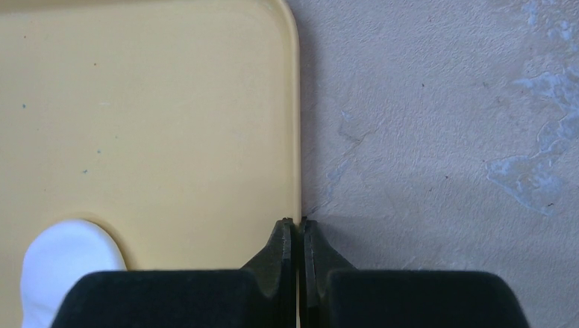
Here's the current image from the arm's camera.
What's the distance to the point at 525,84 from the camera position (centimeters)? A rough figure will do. 13
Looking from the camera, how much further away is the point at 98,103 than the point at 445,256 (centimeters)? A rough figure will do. 3
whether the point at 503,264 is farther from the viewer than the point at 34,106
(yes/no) no
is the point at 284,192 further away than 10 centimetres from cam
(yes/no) yes
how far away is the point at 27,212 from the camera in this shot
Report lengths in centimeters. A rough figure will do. 19
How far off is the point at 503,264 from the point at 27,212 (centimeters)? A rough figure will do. 25
